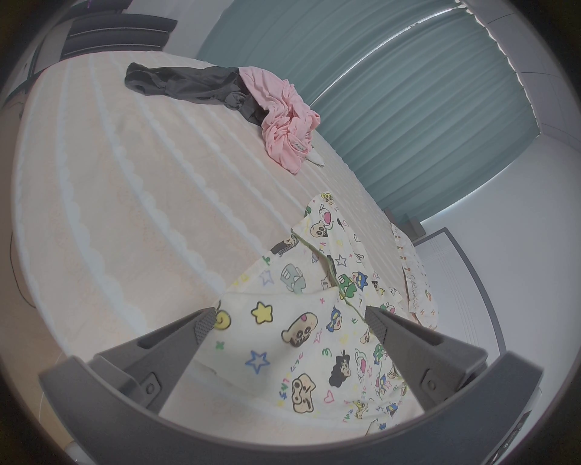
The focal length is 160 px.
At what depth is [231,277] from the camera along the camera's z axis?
0.162m

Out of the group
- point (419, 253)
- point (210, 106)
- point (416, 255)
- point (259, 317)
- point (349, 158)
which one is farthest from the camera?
point (349, 158)

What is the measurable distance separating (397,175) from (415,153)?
273 millimetres

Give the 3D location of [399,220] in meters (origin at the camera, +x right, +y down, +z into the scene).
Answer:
(1.217, -0.131, 1.526)

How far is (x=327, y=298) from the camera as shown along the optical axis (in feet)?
0.666

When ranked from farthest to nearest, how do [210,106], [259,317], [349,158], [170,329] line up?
[349,158] → [210,106] → [259,317] → [170,329]

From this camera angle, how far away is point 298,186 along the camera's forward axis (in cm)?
37.2

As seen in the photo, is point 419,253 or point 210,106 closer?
point 210,106

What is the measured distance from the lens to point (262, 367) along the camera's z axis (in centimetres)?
12.0

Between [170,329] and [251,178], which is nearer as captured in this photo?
[170,329]

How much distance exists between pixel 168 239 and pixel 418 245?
1.708 meters

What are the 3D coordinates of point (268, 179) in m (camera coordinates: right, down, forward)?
(-0.043, -0.106, 0.302)

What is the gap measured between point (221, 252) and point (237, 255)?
0.020 m

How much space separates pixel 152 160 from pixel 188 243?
12.6 centimetres

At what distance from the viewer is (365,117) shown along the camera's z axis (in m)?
1.101

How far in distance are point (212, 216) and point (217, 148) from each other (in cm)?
14.9

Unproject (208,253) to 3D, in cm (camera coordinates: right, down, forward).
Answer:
(-8.7, 2.2, 15.6)

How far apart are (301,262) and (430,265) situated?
1.331 metres

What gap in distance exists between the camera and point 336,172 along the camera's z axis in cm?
73.8

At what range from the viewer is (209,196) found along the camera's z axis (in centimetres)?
19.1

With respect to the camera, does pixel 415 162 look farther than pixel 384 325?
Yes

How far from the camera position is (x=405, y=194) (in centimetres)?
135.2

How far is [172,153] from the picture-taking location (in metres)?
0.176
